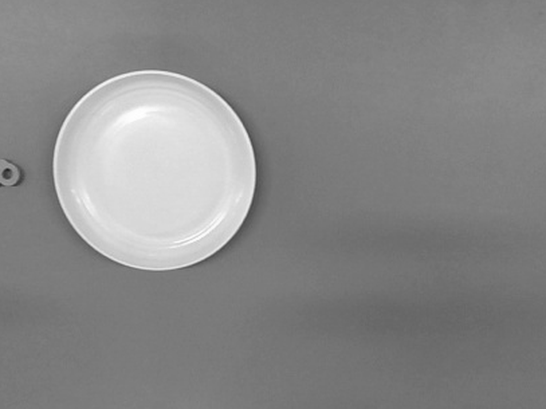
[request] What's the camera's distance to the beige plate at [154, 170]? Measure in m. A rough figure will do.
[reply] 0.54 m.
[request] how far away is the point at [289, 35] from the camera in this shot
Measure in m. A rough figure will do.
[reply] 0.53 m.
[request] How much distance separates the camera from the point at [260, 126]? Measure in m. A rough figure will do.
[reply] 0.54 m.
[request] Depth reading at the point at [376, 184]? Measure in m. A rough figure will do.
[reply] 0.56 m.
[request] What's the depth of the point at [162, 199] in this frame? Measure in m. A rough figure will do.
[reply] 0.54 m.
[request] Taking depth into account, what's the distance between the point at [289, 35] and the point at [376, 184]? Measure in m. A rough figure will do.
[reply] 0.18 m.
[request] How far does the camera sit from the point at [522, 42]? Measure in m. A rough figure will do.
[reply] 0.55 m.
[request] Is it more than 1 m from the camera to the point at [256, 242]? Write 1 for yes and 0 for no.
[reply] 0
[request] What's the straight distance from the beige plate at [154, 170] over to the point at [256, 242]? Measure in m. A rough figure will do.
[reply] 0.13 m.
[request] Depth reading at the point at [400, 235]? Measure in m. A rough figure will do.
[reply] 0.57 m.
